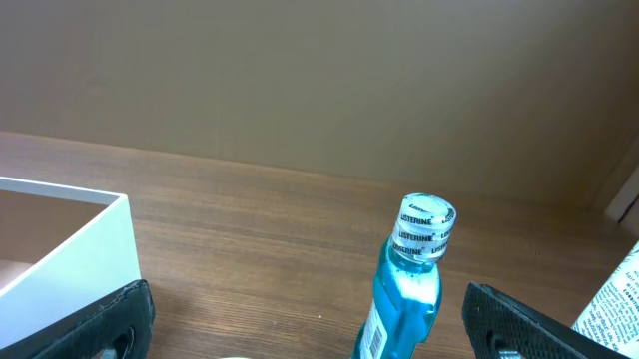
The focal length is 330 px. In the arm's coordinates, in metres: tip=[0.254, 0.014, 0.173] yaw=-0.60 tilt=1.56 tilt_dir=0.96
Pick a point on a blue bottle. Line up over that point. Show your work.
Blue bottle: pixel (406, 282)
Where the gripper would land: below the picture
Gap right in the picture ≈ 0.060 m
Gap up in the picture ≈ 0.072 m
Picture right, in the arm's axes = (cos(yaw), sin(yaw)) = (cos(-0.60), sin(-0.60)) = (0.825, -0.565)
Picture up, in the arm's axes = (-sin(yaw), cos(yaw)) = (0.565, 0.825)
Move = gap right · picture right + gap up · picture up = 0.060 · (0.825, -0.565) + 0.072 · (0.565, 0.825) = (0.090, 0.026) m
New position = tip + move = (0.254, 0.014) + (0.090, 0.026) = (0.344, 0.040) m
Length of the move = √(0.090² + 0.026²) = 0.094 m
Lined up before the move (within 0.02 m)? 0.094 ≥ 0.02, so no
